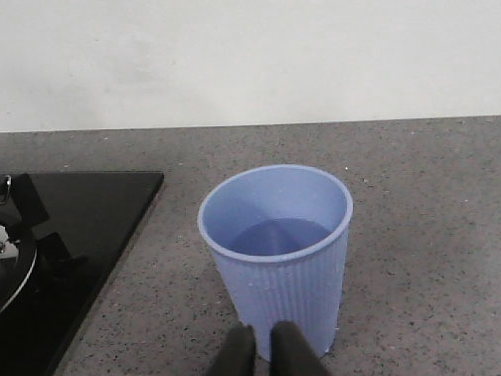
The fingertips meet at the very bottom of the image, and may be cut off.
[request] In the direction the gripper is pointing, how far off is the pale blue ribbed cup (cm)?
[reply] 18.9
[request] hand lined up w/ the pale blue ribbed cup to within 2 cm? (yes/no)
[reply] no
